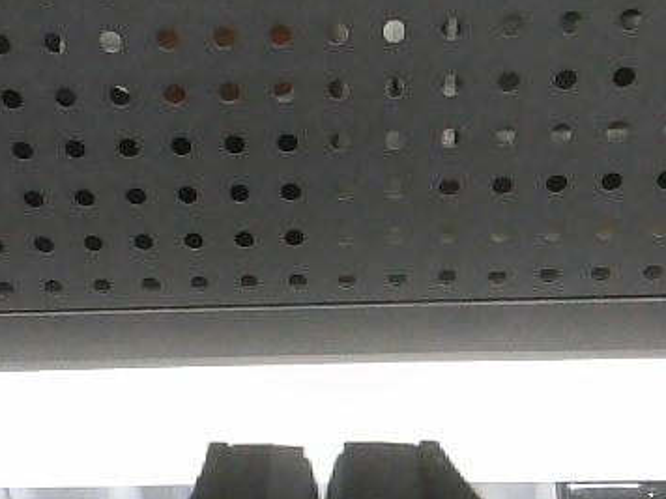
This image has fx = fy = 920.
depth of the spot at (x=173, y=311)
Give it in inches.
Around 12 in
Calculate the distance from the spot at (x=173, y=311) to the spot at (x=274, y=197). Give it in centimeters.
Around 5 cm
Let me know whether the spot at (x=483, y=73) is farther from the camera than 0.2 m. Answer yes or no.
Yes
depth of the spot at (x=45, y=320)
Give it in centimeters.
Around 30 cm
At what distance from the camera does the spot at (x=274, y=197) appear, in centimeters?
Around 28 cm
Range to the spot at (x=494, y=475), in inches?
Around 11 in
